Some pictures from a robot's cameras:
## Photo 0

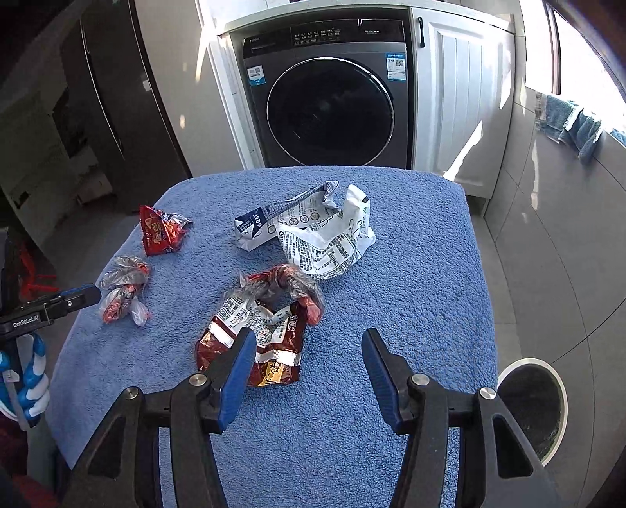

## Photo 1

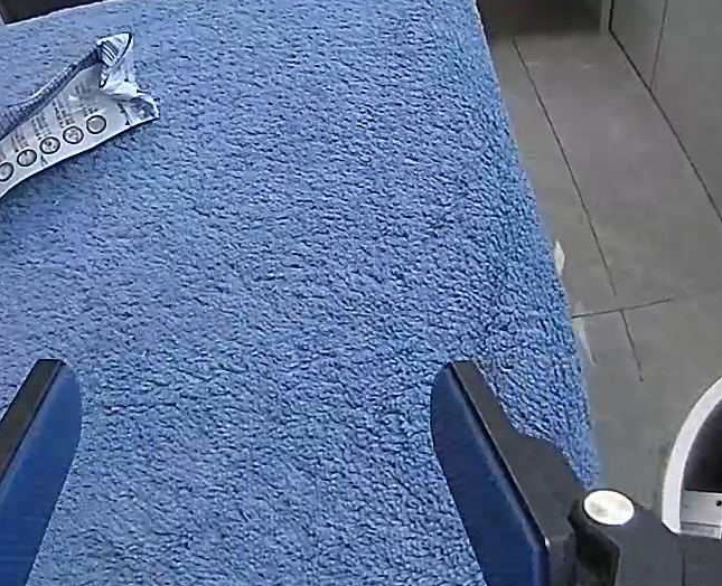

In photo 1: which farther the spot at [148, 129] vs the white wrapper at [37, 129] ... the spot at [148, 129]
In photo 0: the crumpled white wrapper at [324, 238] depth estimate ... 25.7 cm
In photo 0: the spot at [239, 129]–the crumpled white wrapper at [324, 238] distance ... 87.7 cm
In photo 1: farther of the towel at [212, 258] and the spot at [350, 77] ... the spot at [350, 77]
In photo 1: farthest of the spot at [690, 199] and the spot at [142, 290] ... the spot at [690, 199]
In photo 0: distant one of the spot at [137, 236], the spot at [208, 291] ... the spot at [137, 236]
